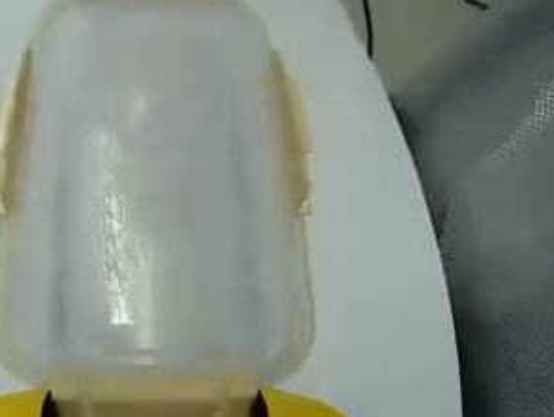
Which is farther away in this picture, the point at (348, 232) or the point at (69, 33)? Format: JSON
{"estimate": "point at (348, 232)"}

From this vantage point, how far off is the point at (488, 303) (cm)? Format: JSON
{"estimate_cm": 26.9}

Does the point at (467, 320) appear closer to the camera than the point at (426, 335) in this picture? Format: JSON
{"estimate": false}

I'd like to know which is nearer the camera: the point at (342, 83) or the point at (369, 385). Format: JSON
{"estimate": "point at (369, 385)"}

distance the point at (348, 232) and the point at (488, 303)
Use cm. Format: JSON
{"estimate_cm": 13.3}

